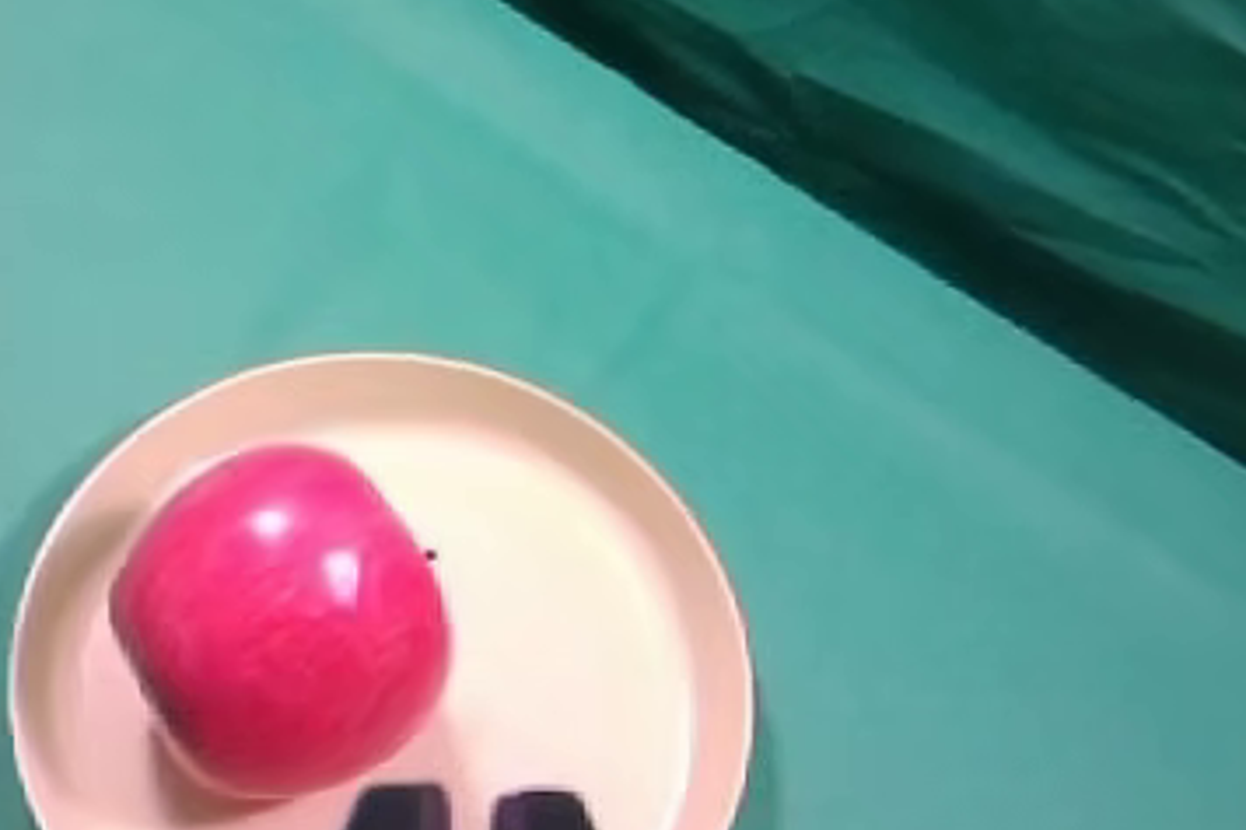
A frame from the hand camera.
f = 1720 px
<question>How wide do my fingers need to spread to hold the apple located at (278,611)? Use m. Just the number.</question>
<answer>0.066</answer>
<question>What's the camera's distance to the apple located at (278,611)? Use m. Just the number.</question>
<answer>0.359</answer>
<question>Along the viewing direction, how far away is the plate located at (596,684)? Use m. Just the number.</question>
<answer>0.447</answer>
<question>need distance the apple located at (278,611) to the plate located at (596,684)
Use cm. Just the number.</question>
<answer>11.9</answer>
